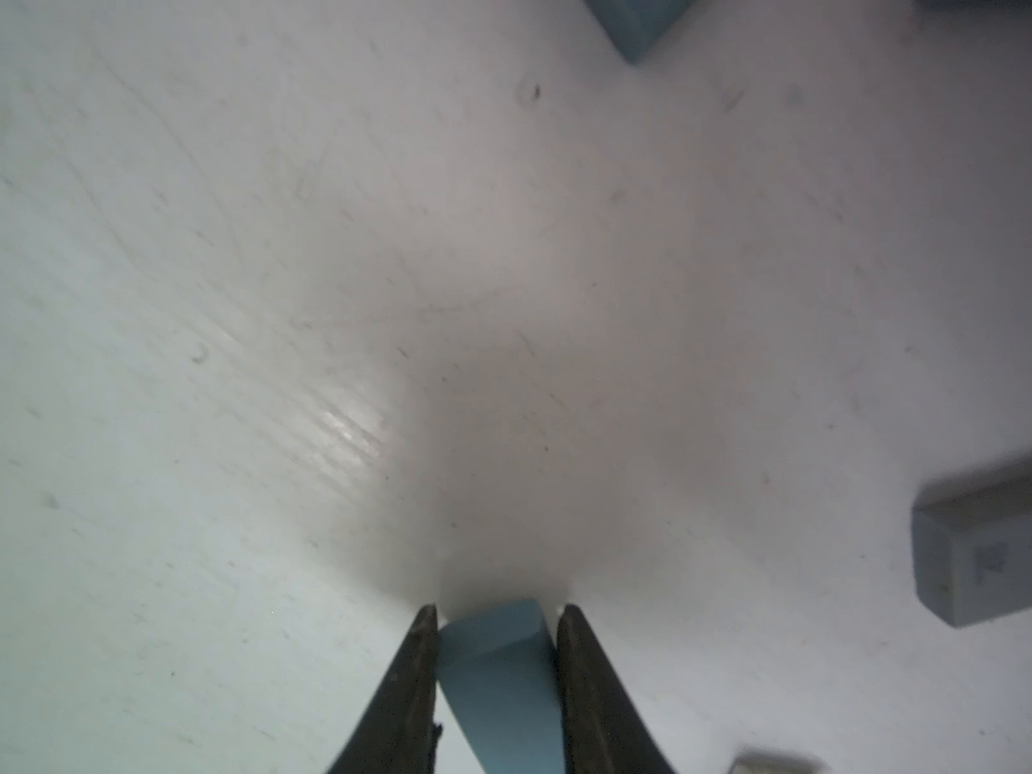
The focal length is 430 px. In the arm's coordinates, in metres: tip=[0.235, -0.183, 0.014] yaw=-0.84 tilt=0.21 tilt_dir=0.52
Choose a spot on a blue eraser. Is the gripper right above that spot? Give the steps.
Blue eraser: pixel (496, 669)
Where the gripper would land: (502, 626)
Error right in the image ≈ -0.002 m
Error up in the image ≈ -0.002 m
Image right, in the arm's axes = (cos(yaw), sin(yaw)) = (cos(-0.84), sin(-0.84)) = (0.667, -0.745)
Image up, in the arm's axes = (-sin(yaw), cos(yaw)) = (0.745, 0.667)
Move = error right × image right + error up × image up = -0.002 × (0.667, -0.745) + (-0.002) × (0.745, 0.667) = (-0.003, 0.000) m
New position = tip + move = (0.235, -0.183) + (-0.003, 0.000) = (0.232, -0.183) m
Distance to move = √((-0.003)² + 0.000²) = 0.003 m
Lined up (within 0.02 m)? 0.003 < 0.02, so yes
